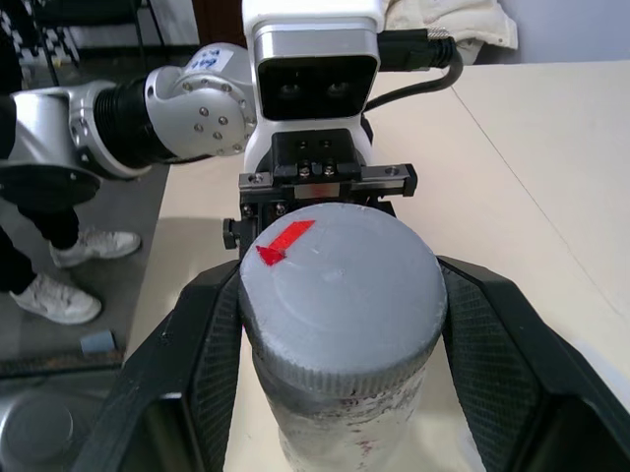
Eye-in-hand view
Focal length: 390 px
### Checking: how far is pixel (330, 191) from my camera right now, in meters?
Roughly 0.156 m.

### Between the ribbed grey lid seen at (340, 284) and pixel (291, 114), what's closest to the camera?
The ribbed grey lid seen at (340, 284).

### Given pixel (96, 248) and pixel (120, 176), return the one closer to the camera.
Pixel (120, 176).

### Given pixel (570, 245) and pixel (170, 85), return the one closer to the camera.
Pixel (170, 85).

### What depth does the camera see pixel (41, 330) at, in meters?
Roughly 1.067 m.

